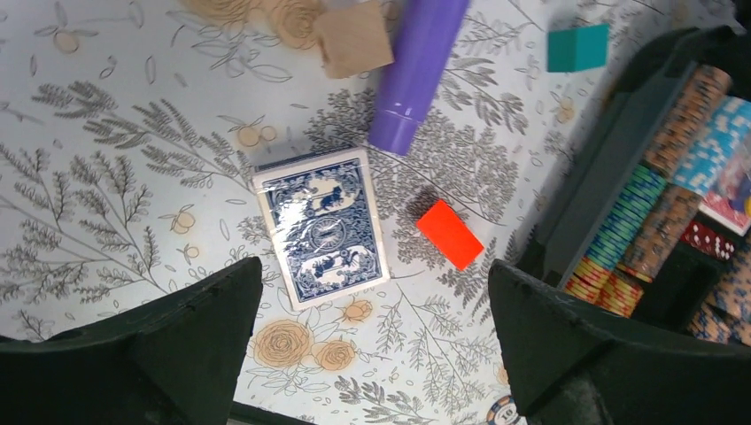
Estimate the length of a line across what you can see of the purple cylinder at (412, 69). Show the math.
Actual size ≈ 2.7 cm
Edges: (393, 62), (440, 79)
Size in pixels = √((440 − 393)² + (79 − 62)²) = 50 px
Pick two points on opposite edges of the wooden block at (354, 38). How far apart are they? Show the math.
Actual size ≈ 3.2 cm
Edges: (321, 47), (385, 31)
Size in pixels = √((385 − 321)² + (47 − 31)²) = 66 px
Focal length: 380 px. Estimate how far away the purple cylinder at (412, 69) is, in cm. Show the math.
Depth = focal length × actual size ÷ size in pixels = 380 × 2.7 ÷ 50 = 20.5 cm
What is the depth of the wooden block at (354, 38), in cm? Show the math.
Depth = focal length × actual size ÷ size in pixels = 380 × 3.2 ÷ 66 = 18.4 cm
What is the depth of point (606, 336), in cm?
7.2
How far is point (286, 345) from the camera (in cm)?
26.3
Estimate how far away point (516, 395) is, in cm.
11.3
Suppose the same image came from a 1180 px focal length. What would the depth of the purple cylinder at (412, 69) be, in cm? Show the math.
Depth = focal length × actual size ÷ size in pixels = 1180 × 2.7 ÷ 50 = 63.7 cm
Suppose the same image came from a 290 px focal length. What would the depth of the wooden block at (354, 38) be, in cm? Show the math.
Depth = focal length × actual size ÷ size in pixels = 290 × 3.2 ÷ 66 = 14.1 cm
